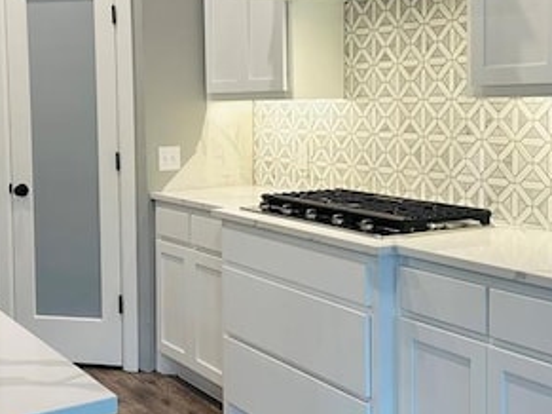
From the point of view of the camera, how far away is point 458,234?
9.49 feet

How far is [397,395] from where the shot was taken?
110 inches

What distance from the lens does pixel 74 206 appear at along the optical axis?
4412 mm

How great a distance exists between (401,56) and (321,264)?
1.03 meters

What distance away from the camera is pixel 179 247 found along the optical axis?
4111 millimetres

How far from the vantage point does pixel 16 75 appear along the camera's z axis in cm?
432

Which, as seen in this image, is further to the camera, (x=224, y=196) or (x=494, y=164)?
(x=224, y=196)

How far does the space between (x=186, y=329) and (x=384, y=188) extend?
1166 millimetres

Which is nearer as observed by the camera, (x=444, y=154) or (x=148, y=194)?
(x=444, y=154)

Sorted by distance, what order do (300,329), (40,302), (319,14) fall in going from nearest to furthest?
1. (300,329)
2. (319,14)
3. (40,302)

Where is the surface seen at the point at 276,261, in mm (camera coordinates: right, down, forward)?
(-2, 198, 3217)

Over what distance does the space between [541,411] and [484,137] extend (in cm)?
116

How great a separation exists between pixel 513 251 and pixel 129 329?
2391mm

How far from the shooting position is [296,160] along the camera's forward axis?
4.24 meters

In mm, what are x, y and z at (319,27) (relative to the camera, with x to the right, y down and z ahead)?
(192, -793, 3790)

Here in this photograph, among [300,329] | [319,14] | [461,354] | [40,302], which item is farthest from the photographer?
[40,302]

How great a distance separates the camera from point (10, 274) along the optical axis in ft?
14.6

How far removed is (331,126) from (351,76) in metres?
0.27

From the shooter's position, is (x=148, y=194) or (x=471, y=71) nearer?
(x=471, y=71)

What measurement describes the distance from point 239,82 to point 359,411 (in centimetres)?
180

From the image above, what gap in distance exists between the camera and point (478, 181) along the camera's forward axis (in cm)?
322

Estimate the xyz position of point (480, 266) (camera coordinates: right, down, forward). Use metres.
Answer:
(0.56, 0.16, 2.42)

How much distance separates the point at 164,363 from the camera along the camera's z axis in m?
4.40
